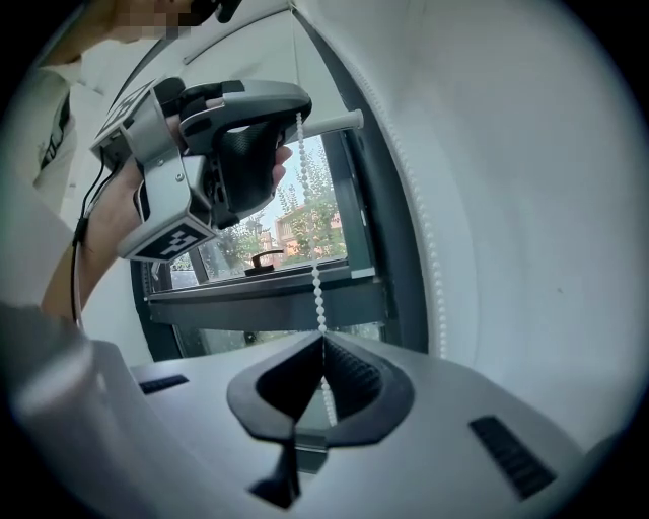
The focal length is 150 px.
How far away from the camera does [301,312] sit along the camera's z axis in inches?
9.18

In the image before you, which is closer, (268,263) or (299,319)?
(299,319)

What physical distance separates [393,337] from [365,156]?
243 millimetres

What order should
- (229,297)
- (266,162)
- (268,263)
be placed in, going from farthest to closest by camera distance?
(268,263) > (229,297) > (266,162)

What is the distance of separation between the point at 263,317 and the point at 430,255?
26.3cm

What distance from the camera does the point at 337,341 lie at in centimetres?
9.0

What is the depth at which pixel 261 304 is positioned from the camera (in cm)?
24.6

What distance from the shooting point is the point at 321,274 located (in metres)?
0.21

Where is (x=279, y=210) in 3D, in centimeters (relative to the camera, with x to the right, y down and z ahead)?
(-15.0, -14.7, 46.8)

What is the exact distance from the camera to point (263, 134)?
10.9cm

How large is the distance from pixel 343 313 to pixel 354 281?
53mm

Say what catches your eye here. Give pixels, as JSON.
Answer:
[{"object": "glass", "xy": [303, 223]}]

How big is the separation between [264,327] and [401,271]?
0.24 m

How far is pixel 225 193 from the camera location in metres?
0.12

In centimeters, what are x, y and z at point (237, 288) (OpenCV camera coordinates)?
(-15.1, 5.5, 23.8)

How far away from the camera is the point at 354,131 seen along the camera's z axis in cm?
17.9

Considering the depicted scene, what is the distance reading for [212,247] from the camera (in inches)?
21.48

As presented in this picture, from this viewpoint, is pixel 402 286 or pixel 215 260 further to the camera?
pixel 215 260
